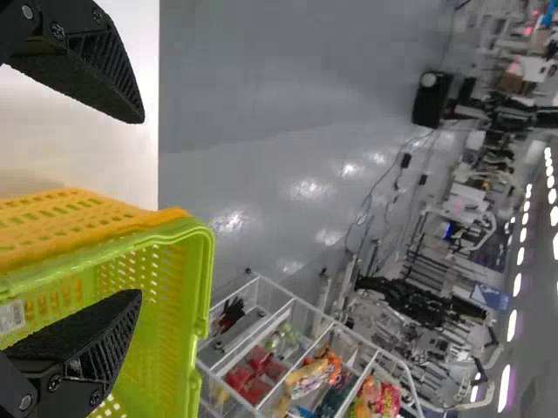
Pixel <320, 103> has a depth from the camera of 2.2 meters.
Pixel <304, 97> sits 2.1 meters from the camera.
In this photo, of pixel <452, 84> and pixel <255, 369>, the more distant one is pixel <452, 84>.
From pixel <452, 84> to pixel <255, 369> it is 3.6 meters.
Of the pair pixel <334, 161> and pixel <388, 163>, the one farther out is pixel <388, 163>.
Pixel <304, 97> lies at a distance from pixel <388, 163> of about 2.2 meters.
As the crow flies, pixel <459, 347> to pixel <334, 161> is 2.3 meters.
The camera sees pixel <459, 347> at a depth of 3.4 meters.
